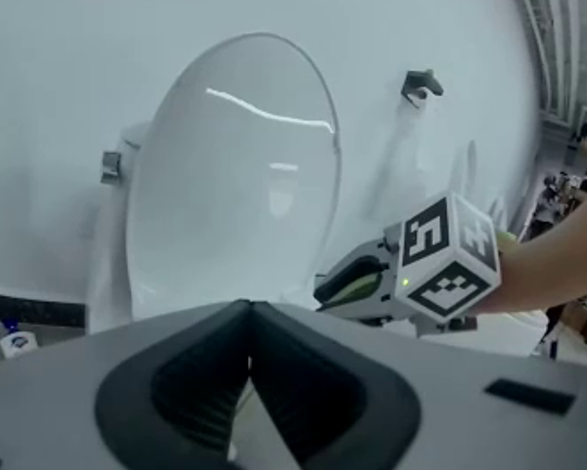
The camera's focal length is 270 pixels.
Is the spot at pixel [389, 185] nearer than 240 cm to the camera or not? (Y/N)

Y

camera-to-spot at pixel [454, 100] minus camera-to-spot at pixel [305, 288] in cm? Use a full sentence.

The depth of the spot at pixel [454, 100] minus the depth of the spot at pixel [305, 288] comes out to 72.0 cm.

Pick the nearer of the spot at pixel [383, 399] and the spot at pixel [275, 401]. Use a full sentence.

In the depth comparison of the spot at pixel [383, 399] and the spot at pixel [275, 401], the closer one is the spot at pixel [383, 399].

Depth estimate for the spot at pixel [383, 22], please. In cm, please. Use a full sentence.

The camera sees the spot at pixel [383, 22] at a depth of 72.5 cm.

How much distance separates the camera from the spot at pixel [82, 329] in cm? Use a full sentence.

The camera is separated from the spot at pixel [82, 329] by 61.0 cm.

